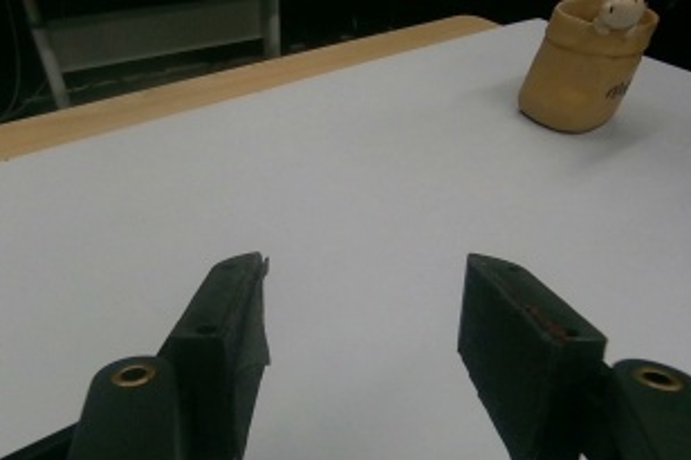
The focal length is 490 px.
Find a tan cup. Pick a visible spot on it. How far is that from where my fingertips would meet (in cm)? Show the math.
Where the fingertips would meet: at (358, 302), depth ~ 11.4 cm
Tan cup: at (584, 70), depth ~ 35.2 cm
Forward = object depth - fingertip depth = 35.2 - 11.4 = 23.8 cm
Right of the fingertips ~ 18.5 cm
Down from the fingertips ~ -15.3 cm
Distance = sqrt(forward**2 + right**2 + down**2) = sqrt(23.8**2 + 18.5**2 + (-15.3)**2) = 33.8 cm
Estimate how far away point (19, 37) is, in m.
1.403
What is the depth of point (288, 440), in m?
0.195
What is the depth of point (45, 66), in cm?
142.1
